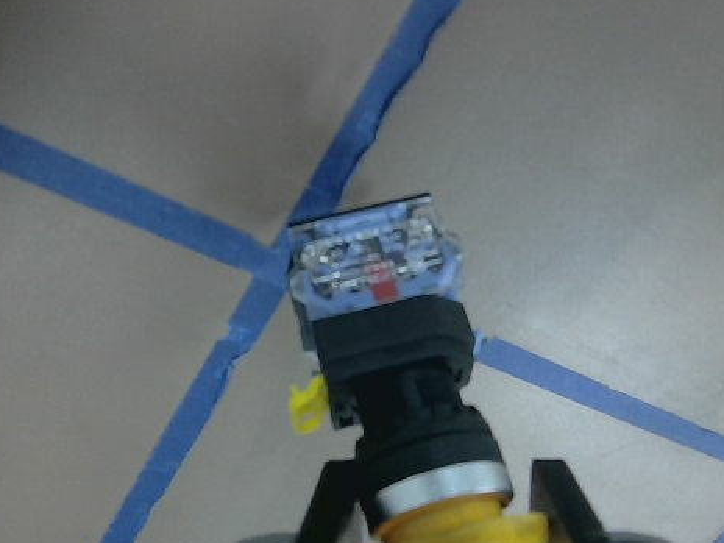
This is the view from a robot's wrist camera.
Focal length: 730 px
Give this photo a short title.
Switch component over a taped surface

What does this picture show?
A black push-button or switch assembly with a clear back section, a silver ring and yellow parts is seen above a grey surface marked with crossing strips of tape.

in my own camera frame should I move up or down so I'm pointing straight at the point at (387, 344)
Up.

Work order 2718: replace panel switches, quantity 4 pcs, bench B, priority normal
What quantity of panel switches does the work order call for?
4 pcs

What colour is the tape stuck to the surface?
Blue

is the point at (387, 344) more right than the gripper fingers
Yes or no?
No.

